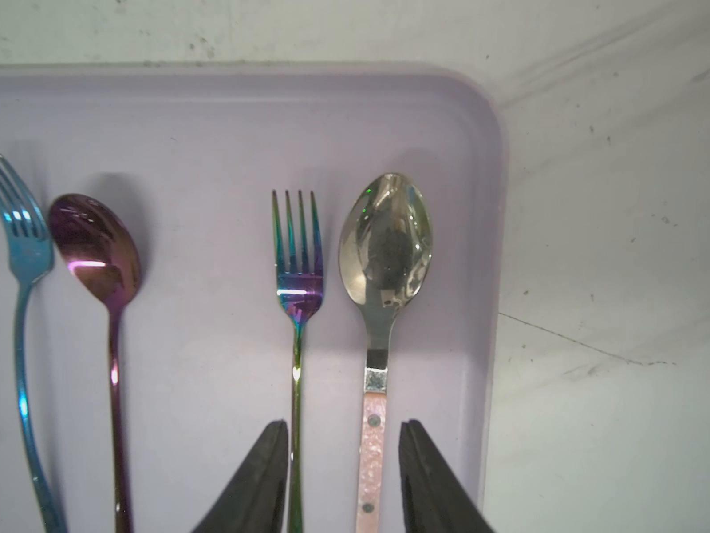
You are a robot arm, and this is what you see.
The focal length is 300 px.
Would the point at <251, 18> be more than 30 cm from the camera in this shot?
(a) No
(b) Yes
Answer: (a)
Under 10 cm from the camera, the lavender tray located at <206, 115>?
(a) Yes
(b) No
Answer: (b)
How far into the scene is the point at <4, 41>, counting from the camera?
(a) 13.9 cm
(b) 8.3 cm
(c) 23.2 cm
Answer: (a)
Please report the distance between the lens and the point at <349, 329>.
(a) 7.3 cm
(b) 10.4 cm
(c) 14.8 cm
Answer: (c)
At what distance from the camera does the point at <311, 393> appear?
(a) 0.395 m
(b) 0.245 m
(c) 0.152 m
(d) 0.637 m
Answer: (c)
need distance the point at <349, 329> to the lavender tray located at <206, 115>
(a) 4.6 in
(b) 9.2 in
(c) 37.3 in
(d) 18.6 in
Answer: (a)
